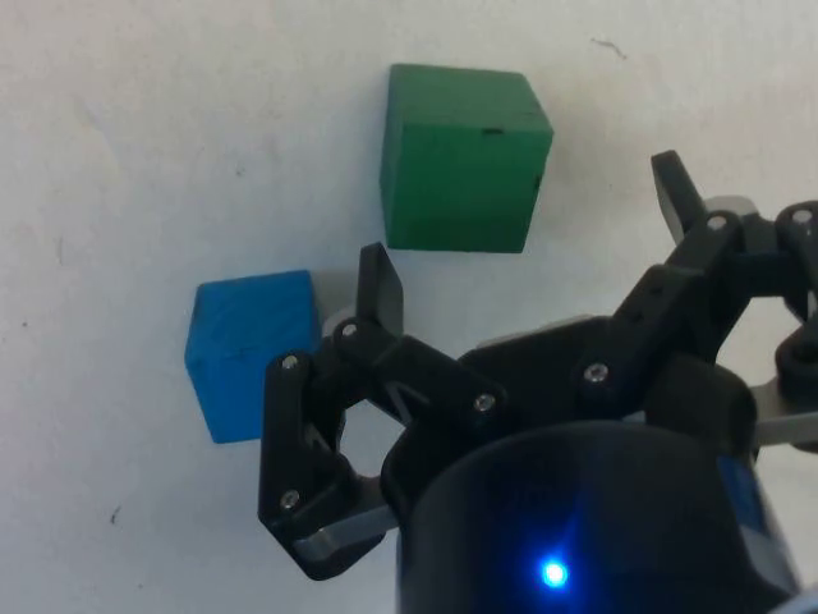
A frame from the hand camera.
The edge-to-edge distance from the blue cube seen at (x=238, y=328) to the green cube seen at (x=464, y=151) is 54 mm.
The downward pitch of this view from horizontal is 51 degrees.
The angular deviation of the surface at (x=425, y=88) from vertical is 0 degrees.
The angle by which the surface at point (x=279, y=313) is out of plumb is 0 degrees.
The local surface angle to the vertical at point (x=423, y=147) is 88 degrees.
